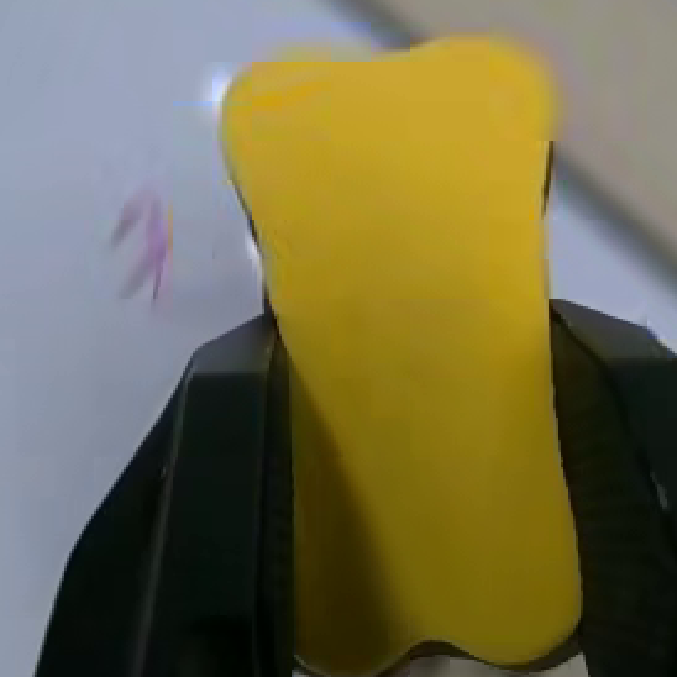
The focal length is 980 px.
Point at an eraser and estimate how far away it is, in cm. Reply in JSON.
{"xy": [401, 334], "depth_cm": 9.3}
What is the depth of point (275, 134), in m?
0.100
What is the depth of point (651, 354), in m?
0.082
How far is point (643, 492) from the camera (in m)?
0.070
